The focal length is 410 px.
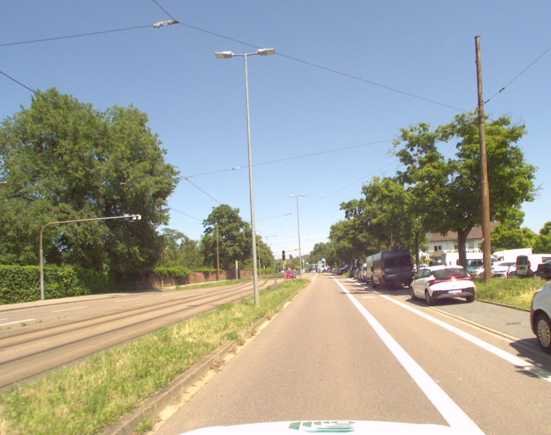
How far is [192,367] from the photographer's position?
5.92 m

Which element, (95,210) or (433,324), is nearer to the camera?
(433,324)

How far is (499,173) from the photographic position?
1983 cm

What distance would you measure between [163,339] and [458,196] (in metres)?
15.6

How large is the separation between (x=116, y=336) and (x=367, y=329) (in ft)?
22.5

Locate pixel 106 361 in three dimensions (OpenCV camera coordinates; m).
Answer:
(-2.78, 2.40, 6.91)

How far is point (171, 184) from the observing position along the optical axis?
39.3 meters

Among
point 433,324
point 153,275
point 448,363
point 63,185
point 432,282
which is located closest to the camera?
point 448,363

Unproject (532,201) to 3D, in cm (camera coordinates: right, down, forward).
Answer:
(1288, -81, 1939)

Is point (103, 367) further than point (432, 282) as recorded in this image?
No

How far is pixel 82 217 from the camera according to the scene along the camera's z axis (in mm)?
35404

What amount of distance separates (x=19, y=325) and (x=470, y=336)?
1537 centimetres

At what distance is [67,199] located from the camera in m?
41.9

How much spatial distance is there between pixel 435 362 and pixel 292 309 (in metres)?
9.81

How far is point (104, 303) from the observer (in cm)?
2741

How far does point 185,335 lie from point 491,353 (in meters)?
6.04

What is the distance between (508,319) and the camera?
9.85 metres

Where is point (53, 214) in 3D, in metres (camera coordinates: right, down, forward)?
(-17.15, -0.02, 34.21)

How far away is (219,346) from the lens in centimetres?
745

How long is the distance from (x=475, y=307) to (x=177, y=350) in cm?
1019

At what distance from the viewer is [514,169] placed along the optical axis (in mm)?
17677

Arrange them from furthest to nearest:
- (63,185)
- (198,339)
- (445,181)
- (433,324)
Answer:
(63,185) → (445,181) → (433,324) → (198,339)

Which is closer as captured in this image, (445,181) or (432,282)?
(432,282)
